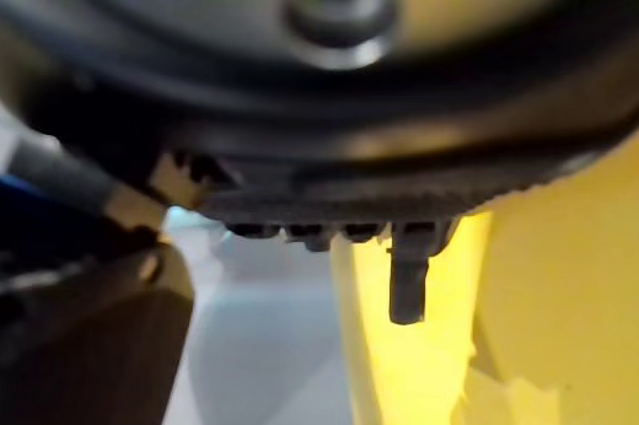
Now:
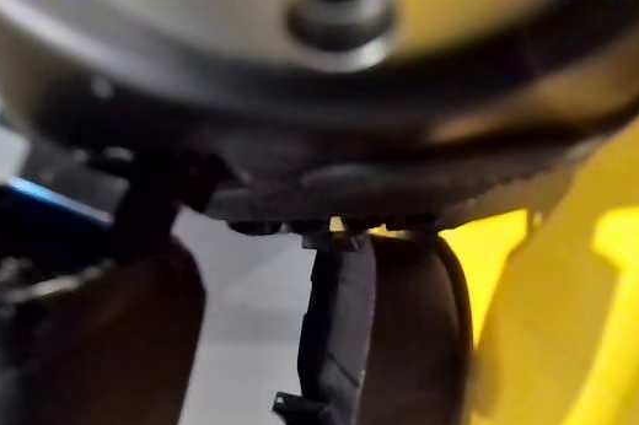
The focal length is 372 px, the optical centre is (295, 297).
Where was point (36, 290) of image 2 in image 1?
on the gripper
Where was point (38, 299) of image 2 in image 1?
on the gripper
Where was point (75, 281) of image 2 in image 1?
on the gripper
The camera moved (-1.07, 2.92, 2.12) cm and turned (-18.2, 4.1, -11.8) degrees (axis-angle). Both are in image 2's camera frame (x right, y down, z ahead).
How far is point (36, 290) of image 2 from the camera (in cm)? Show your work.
In image 1: it moves with the camera, so can't triangulate
Depth by eye: about 3.8 cm
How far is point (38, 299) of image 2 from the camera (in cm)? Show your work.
In image 1: it moves with the camera, so can't triangulate
Depth by eye: about 3.9 cm
